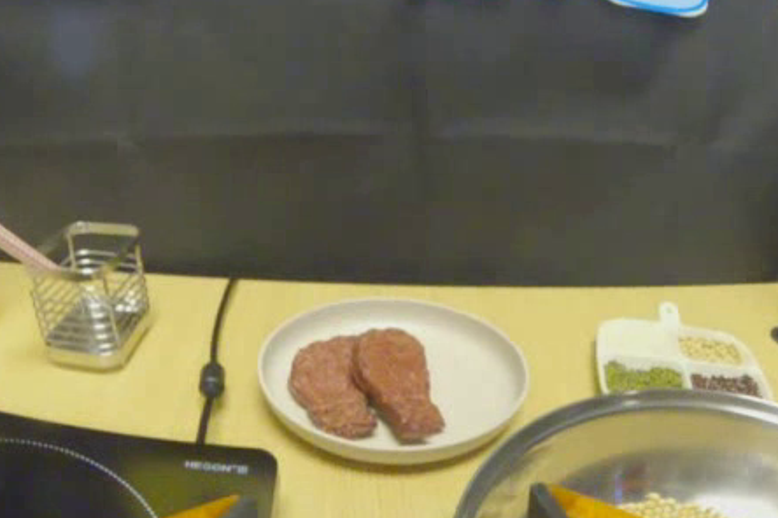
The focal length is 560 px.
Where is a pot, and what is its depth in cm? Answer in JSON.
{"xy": [736, 454], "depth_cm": 29.4}
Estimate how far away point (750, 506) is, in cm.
26.4
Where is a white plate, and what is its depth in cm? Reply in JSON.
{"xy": [479, 375], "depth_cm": 44.8}
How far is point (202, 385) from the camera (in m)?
0.389
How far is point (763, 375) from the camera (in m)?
0.408
